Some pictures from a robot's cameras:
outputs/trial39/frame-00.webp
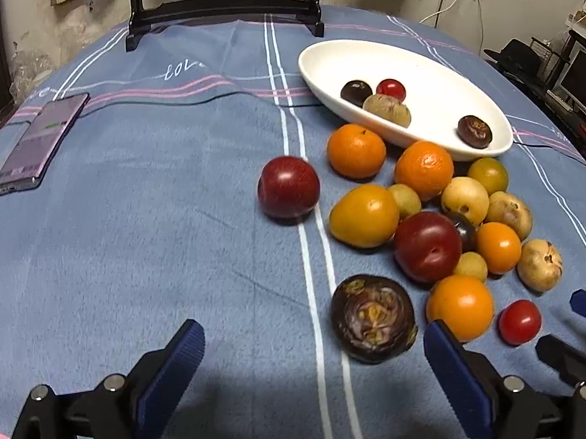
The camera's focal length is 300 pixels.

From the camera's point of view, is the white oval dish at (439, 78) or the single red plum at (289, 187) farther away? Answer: The white oval dish
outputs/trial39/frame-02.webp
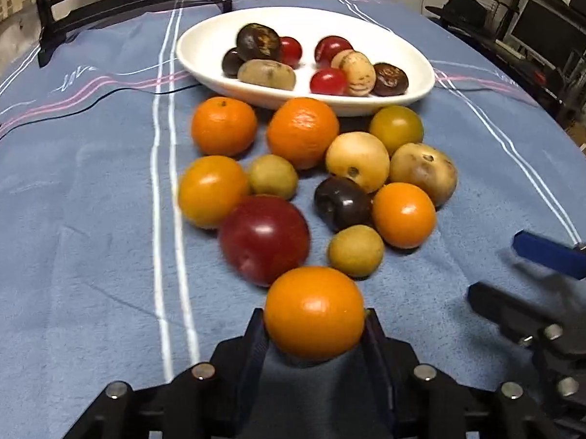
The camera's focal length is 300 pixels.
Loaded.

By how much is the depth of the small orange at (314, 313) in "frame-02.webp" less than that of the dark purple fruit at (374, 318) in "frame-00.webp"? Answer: 0.035 meters
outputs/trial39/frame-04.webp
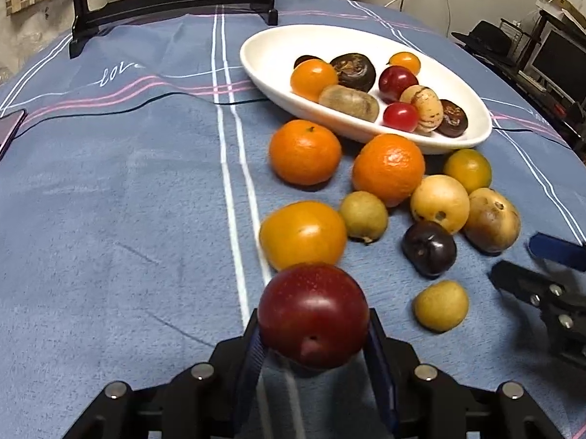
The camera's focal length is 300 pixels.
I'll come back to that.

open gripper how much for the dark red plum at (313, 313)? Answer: 0.040 meters
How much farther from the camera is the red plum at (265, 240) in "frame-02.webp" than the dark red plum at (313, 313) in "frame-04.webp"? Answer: 0.026 meters
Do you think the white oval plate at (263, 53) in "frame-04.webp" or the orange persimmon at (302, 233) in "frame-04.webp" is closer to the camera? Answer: The orange persimmon
